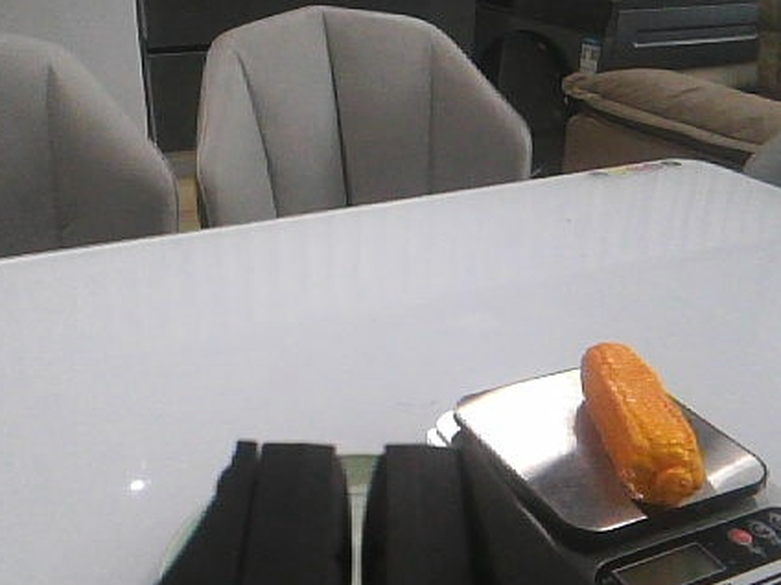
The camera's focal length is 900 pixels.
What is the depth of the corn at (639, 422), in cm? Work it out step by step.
Real span ≈ 4.3 cm
Opposite edges: (603, 440), (676, 405)
Span in the image = sqrt((676 - 603)^2 + (440 - 405)^2) = 81 px
Distance = focal length * real span / span in the image = 900 * 4.3 / 81 = 47.8 cm
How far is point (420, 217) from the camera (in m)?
0.969
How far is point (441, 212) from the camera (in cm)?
98.7
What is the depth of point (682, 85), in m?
1.762
